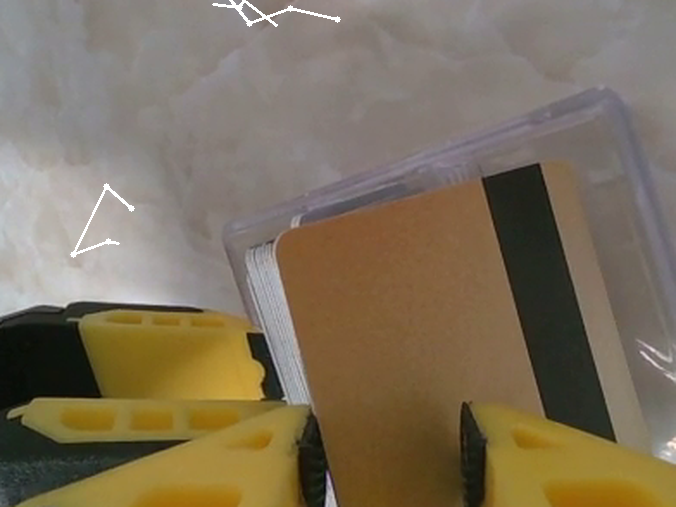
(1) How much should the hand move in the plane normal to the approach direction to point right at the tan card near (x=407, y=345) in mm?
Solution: right by 2mm / up by 12mm
